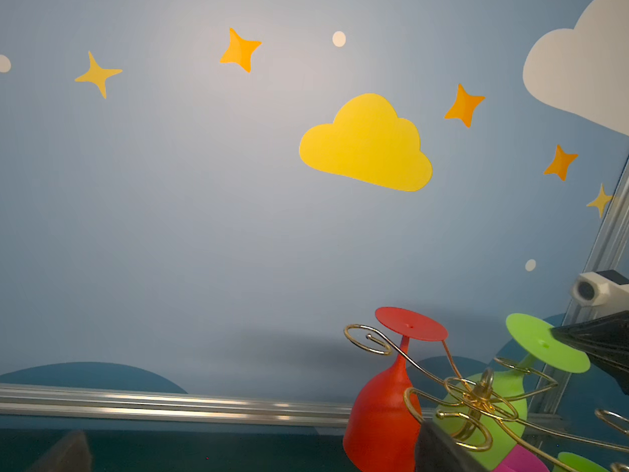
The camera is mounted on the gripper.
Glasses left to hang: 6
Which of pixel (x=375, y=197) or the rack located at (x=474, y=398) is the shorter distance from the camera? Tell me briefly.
The rack located at (x=474, y=398), by the look of it.

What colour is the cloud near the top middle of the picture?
The cloud is yellow.

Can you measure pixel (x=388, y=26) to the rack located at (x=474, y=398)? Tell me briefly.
They're about 49 centimeters apart.

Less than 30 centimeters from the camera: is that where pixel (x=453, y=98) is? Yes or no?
No

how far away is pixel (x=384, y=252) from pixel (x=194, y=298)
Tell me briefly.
approx 35 centimeters

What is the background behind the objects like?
It is a blue wall or panel decorated with stars, clouds and dots.

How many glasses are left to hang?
There are 6 glasses left to hang.

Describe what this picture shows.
Red and green plastic goblets hang upside down on a curly gold wire rack in front of a blue panel decorated with clouds and stars, with dark gripper parts at the edges.

